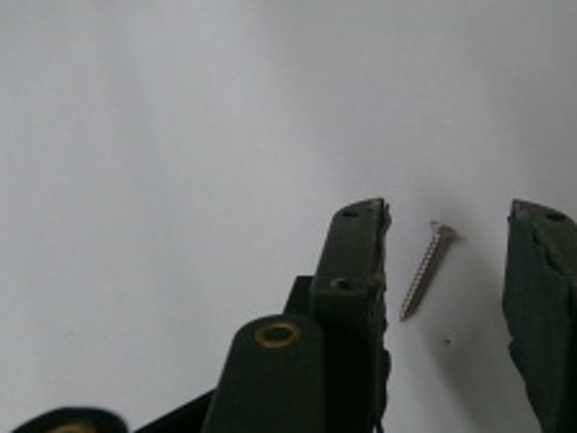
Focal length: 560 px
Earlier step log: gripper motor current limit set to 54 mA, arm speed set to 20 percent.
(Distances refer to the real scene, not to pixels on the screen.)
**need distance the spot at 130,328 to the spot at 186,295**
0.017 metres.

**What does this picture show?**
A dark gripper with its jaws on either side of a small metal screw lying on a plain, pale surface.

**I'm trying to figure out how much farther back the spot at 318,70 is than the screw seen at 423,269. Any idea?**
0.029 metres.

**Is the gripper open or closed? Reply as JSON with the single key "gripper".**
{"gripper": "open"}

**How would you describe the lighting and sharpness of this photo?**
Dim lighting, slightly blurry

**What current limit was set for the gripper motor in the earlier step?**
54 mA

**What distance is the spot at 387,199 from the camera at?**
0.141 metres.

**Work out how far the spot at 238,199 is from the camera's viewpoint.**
0.156 metres.

